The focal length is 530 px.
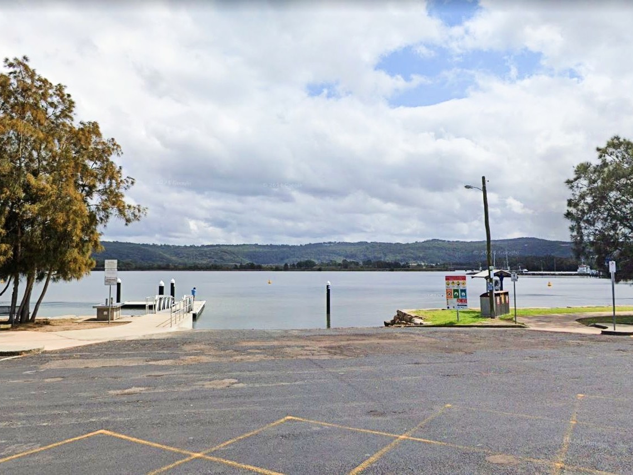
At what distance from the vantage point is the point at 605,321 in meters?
23.9

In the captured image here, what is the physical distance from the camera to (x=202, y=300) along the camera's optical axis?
65.0 meters

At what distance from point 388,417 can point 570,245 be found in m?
25.2

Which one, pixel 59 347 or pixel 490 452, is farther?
pixel 59 347

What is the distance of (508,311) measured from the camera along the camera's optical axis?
94.7 ft

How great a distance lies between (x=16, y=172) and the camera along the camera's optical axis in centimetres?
2137

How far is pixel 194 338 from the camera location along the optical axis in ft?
60.7

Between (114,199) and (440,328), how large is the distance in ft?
52.3

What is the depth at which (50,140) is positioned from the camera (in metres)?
22.8

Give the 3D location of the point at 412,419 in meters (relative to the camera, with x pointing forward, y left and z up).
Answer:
(7.80, -1.42, -2.68)

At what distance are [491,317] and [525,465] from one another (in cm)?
2147

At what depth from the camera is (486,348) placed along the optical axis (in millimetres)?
15607

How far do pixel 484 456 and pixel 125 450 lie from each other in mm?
4267

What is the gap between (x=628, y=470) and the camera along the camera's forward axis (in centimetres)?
566

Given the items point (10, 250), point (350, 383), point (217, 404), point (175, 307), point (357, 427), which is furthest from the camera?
point (175, 307)

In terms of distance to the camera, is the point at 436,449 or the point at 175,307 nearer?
the point at 436,449

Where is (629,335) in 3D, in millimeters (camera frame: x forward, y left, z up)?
(19391, -11539, -3608)

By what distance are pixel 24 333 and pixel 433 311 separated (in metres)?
20.9

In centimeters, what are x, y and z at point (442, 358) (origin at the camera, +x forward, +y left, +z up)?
(1378, -329, -314)

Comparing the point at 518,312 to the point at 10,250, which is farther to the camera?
the point at 518,312

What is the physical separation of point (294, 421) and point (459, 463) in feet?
8.64

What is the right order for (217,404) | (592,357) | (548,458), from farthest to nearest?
(592,357), (217,404), (548,458)

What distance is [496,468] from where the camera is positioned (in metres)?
5.77
